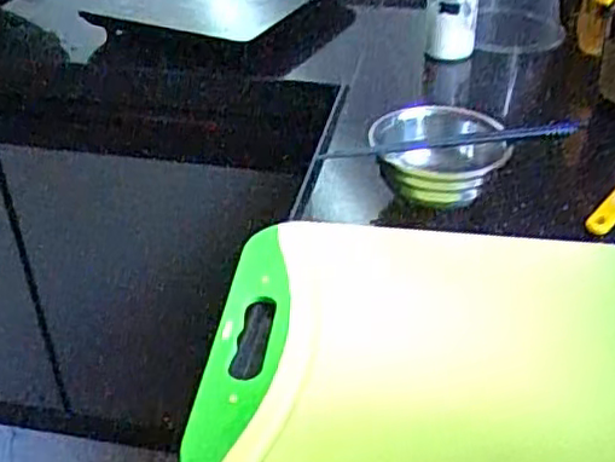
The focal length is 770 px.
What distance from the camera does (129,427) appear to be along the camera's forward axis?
1.629 meters

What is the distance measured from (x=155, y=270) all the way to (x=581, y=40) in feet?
2.547

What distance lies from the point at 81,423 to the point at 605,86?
128.7 centimetres

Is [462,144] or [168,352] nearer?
[462,144]

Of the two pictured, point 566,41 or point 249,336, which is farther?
point 566,41

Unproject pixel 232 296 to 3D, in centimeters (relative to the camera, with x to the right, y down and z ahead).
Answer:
(-5.6, 5.0, 57.7)

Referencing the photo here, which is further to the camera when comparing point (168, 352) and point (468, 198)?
point (168, 352)

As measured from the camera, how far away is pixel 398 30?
99.2 centimetres

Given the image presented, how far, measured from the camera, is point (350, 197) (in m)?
0.768

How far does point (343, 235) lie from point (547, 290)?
189 millimetres

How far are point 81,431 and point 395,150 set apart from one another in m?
1.222

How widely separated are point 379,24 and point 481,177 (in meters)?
0.372

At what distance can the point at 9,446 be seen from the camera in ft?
5.092

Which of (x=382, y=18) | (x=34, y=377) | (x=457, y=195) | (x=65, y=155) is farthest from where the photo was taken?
(x=34, y=377)

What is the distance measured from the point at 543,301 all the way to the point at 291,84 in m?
0.466

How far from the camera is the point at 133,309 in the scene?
1.451 m

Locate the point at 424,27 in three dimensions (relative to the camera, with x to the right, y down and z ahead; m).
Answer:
(0.151, -0.262, 0.989)

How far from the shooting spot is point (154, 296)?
1.404 metres

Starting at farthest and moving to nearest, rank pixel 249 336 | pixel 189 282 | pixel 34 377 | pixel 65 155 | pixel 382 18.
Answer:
pixel 34 377 > pixel 189 282 > pixel 65 155 > pixel 382 18 > pixel 249 336

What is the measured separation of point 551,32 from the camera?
104.9cm

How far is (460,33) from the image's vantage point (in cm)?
100.3

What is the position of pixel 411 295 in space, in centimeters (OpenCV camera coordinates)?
(9.3, 5.8, 69.0)

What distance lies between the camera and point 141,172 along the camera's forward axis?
1107 mm
